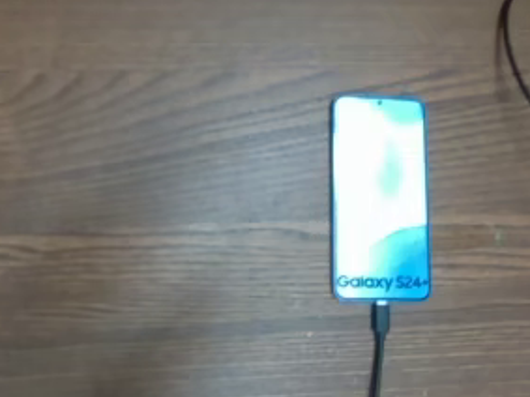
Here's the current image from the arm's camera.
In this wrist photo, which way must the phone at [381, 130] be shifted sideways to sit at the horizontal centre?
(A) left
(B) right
(A) left

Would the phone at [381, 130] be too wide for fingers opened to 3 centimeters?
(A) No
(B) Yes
(B) Yes

